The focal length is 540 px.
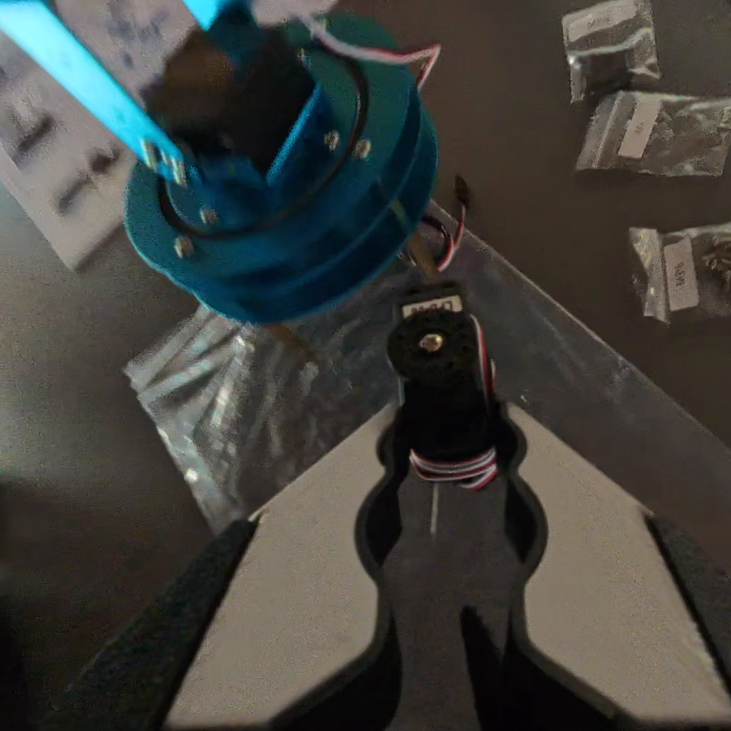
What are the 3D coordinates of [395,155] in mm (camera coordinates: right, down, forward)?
(12, -69, 203)

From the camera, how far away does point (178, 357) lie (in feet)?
1.011

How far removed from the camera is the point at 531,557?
9.0cm

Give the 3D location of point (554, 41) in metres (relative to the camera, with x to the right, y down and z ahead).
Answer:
(0.096, -0.157, 0.290)

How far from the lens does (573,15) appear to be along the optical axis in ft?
0.949

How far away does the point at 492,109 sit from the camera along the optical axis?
0.946ft

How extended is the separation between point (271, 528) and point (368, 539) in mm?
16

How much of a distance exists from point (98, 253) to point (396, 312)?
0.975ft

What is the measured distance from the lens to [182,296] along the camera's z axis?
330 millimetres

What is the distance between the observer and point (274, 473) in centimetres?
24.6

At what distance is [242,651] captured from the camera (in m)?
0.069

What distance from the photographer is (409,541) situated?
0.666ft

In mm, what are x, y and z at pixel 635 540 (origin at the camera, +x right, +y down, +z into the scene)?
(44, 28, 79)

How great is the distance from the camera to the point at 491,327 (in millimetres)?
230

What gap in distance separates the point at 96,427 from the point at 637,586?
30.0 cm
